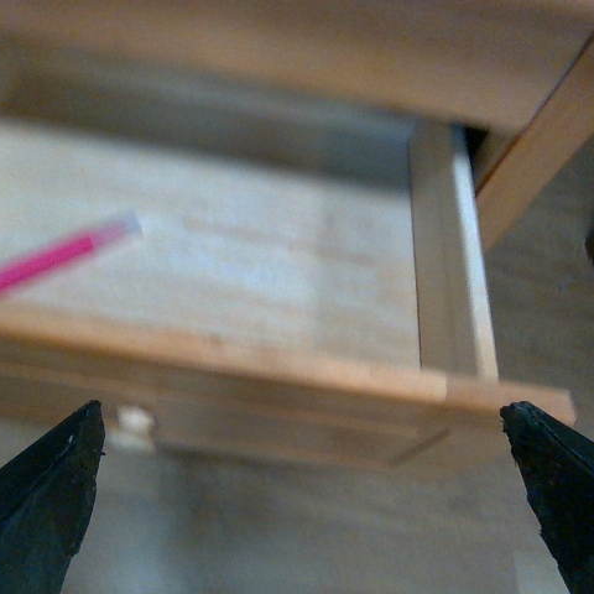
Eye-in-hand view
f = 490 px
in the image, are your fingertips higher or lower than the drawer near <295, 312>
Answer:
In the image, the fingertips appear lower than the drawer near <295, 312>.
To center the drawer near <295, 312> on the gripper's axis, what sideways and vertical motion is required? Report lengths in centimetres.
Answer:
The in-plane displacement from the gripper axis to the drawer near <295, 312> amounts to 1.5 centimetres right and 9.6 centimetres down.
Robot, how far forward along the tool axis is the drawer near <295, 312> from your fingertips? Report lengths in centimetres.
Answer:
Counting only the direction the gripper points, the drawer near <295, 312> is ahead of the jaw tips by 19.9 centimetres.
